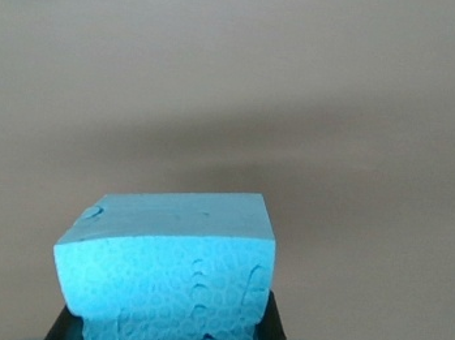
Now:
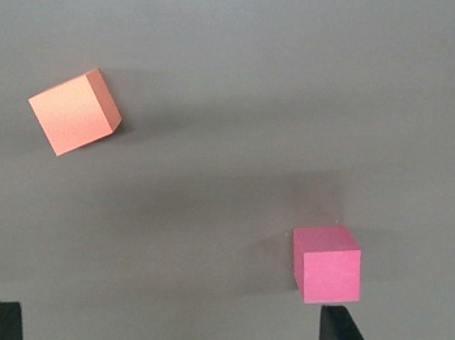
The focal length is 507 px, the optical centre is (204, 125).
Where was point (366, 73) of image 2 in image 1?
[232, 168]
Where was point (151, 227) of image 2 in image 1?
out of view
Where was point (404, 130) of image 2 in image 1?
[294, 245]
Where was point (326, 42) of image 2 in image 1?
[170, 126]
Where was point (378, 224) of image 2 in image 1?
out of view
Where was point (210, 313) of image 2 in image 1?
out of view
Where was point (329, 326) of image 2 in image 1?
on the gripper
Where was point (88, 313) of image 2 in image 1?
out of view
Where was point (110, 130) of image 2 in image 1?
out of view
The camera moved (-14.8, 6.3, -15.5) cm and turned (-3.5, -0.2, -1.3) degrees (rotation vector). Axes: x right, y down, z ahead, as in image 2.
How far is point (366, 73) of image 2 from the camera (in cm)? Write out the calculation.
Match in image 1: (232, 168)
Lens distortion: small
Corrected for the turn = (232, 168) rotated by (3.5, 0.2, 1.3) degrees = (233, 138)
Shift in x = 233 − 366 = -133 px
Pixels from centre = 233 − 204 = 29 px
Depth = (focal length × move right − pixels from centre × move ahead) ÷ shift = (507 × (-14.8) − 29 × (-15.5)) ÷ (-133) = (-7503.6 − (-449.5)) ÷ (-133) = -7054.1 ÷ (-133) = 53.0 cm
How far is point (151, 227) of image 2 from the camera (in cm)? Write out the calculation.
Match in image 1: out of view, so can't triangulate
Depth ≈ 56.6 cm
